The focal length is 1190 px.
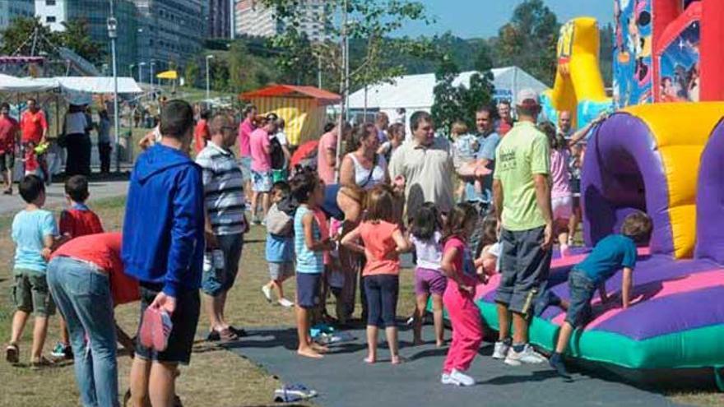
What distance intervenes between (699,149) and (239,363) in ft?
11.5

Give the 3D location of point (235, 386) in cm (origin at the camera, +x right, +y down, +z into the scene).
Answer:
(-76, 111, 719)

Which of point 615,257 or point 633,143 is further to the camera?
point 633,143

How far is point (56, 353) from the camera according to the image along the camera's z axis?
797 cm

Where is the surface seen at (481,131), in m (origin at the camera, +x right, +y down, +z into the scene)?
(1.13, -0.67, 11.19)

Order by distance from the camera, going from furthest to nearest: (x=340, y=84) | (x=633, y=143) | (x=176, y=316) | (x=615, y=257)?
(x=340, y=84) → (x=633, y=143) → (x=615, y=257) → (x=176, y=316)

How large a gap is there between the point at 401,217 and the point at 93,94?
852 inches

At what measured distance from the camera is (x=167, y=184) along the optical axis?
17.5 feet

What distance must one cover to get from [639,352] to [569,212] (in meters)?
5.26

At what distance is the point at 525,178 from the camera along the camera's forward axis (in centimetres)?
745

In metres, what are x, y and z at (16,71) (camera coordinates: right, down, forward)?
(-8.14, -3.11, 28.00)

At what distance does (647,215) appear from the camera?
780 cm

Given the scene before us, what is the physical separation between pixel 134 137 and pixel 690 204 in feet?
105

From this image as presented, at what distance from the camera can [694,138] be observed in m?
8.34

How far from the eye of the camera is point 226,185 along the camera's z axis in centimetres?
802

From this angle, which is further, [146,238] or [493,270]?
[493,270]

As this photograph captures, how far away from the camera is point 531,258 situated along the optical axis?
293 inches

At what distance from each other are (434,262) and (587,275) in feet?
4.72

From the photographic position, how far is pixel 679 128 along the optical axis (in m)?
8.33

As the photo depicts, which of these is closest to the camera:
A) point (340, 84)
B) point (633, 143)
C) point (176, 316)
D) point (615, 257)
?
point (176, 316)

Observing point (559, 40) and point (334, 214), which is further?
point (559, 40)

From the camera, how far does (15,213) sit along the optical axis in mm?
17859

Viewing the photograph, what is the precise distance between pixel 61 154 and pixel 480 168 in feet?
50.4
